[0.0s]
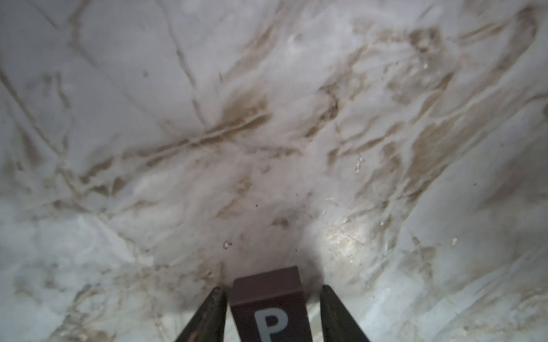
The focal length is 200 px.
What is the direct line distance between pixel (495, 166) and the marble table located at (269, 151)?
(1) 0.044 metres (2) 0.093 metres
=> 2
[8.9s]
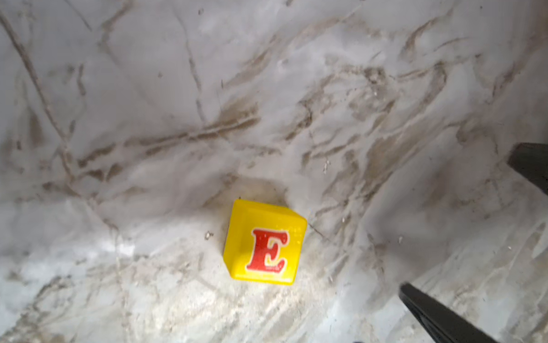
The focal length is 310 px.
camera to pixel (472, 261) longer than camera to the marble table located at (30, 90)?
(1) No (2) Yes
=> 2
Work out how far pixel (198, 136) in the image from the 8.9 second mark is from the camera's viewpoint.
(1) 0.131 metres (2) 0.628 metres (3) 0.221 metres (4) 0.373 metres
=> 1
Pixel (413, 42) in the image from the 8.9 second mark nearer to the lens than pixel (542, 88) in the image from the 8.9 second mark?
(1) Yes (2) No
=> 1
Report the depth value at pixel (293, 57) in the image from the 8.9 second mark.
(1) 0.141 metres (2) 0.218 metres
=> 1
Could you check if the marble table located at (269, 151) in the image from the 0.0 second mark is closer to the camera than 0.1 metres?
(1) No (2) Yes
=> 2
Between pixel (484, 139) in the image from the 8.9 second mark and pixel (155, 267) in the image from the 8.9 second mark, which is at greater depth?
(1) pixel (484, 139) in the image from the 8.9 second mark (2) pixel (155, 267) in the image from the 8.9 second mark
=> 1
